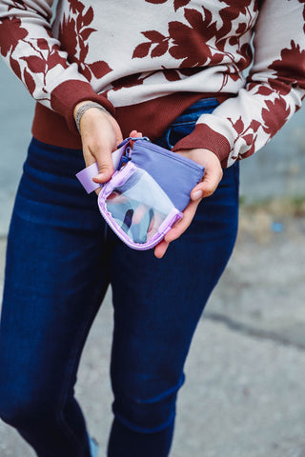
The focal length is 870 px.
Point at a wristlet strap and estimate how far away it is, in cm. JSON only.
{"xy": [94, 169], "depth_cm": 111.7}
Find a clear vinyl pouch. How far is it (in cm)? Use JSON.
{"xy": [144, 191], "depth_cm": 112.6}
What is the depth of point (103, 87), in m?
1.19
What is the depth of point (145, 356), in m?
1.27
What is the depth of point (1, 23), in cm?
119.1
